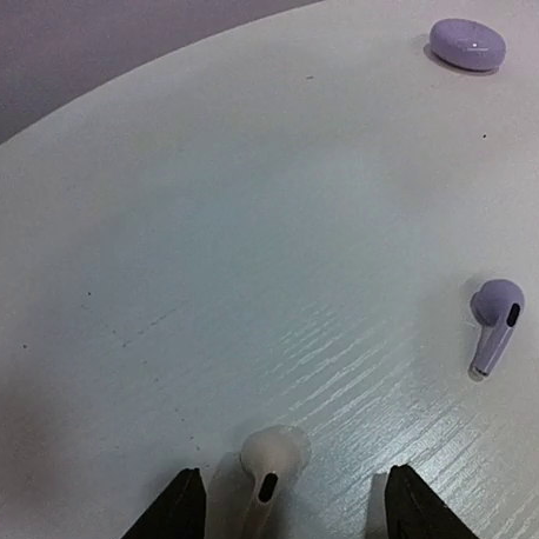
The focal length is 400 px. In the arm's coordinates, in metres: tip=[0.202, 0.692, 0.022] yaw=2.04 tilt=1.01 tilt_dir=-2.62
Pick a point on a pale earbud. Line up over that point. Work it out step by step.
Pale earbud: at (498, 300)
Going straight down, the gripper lands at: (296, 490)
Gap right in the picture ≈ 0.065 m
Gap up in the picture ≈ 0.049 m
Picture right, in the arm's axes = (cos(yaw), sin(yaw)) = (cos(2.04), sin(2.04)) = (-0.452, 0.892)
Picture up, in the arm's axes = (-sin(yaw), cos(yaw)) = (-0.892, -0.452)
Move = gap right × picture right + gap up × picture up = 0.065 × (-0.452, 0.892) + 0.049 × (-0.892, -0.452) = (-0.073, 0.036) m
Target = tip + move = (0.202, 0.692) + (-0.073, 0.036) = (0.129, 0.728) m
Distance to move = √((-0.073)² + 0.036²) = 0.081 m
Lined up to begin with (within 0.02 m)? 0.081 ≥ 0.02, so no
